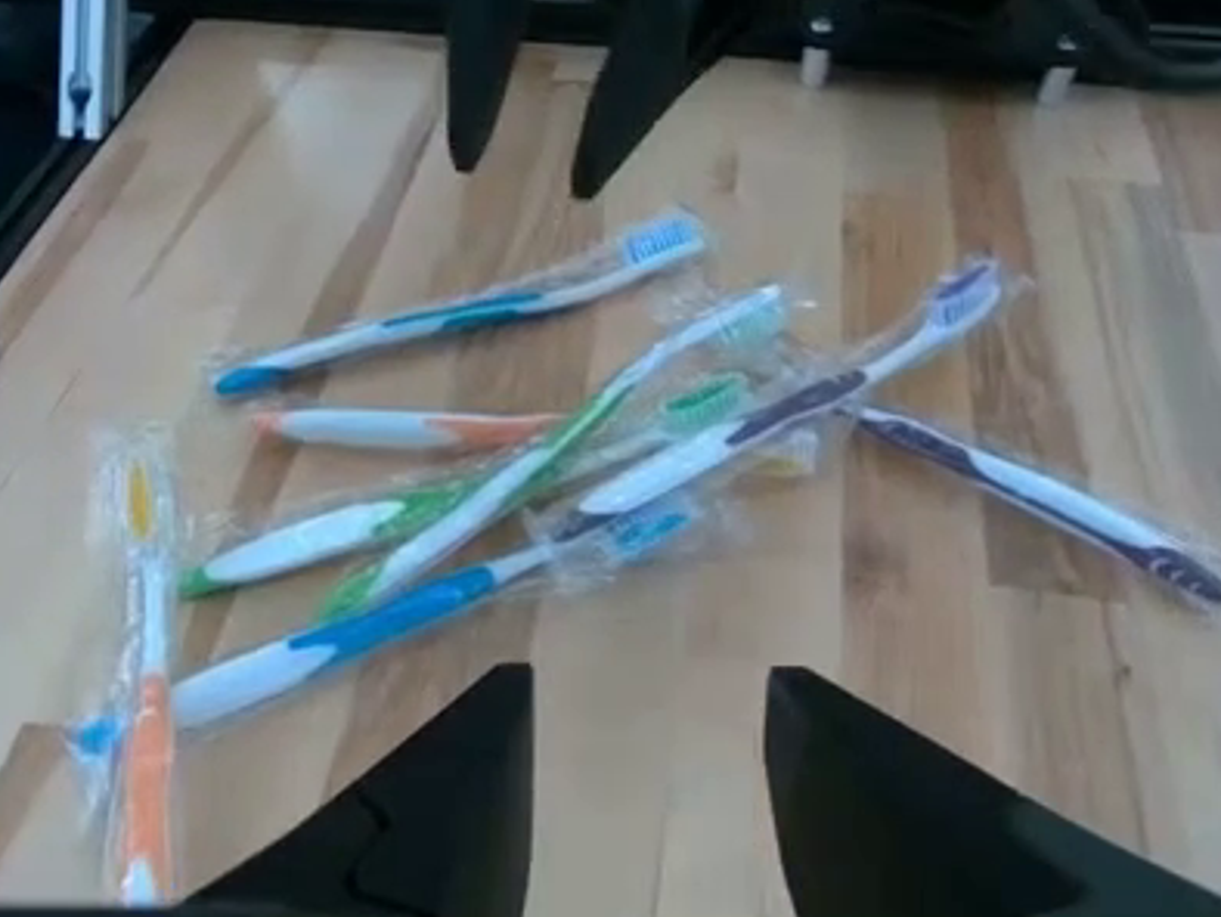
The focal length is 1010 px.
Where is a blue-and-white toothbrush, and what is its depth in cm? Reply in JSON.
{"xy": [661, 246], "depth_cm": 37.8}
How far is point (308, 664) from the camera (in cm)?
27.6
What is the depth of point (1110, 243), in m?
0.391
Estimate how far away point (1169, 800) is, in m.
0.259
